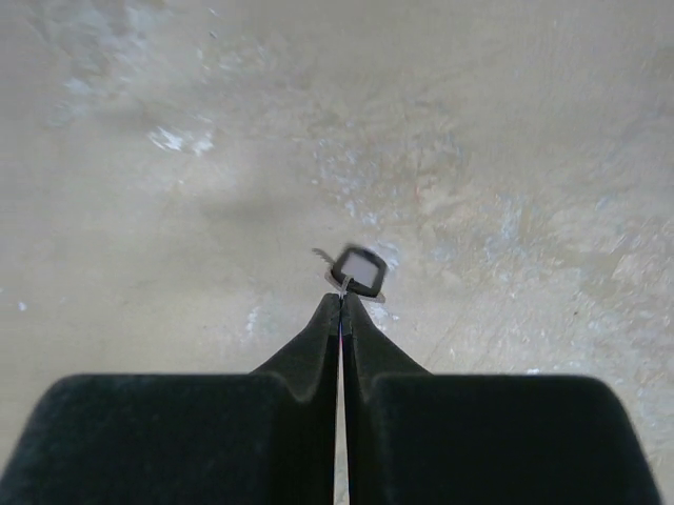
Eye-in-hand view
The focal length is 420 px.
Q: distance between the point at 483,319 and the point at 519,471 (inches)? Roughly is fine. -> 10 inches.
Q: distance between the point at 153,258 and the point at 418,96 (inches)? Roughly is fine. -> 8 inches.
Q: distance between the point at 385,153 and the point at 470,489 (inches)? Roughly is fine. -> 9 inches.
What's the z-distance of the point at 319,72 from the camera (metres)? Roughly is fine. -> 0.25 metres.
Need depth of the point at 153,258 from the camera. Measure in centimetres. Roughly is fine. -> 29 centimetres.
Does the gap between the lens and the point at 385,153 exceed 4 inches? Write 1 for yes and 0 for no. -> 1
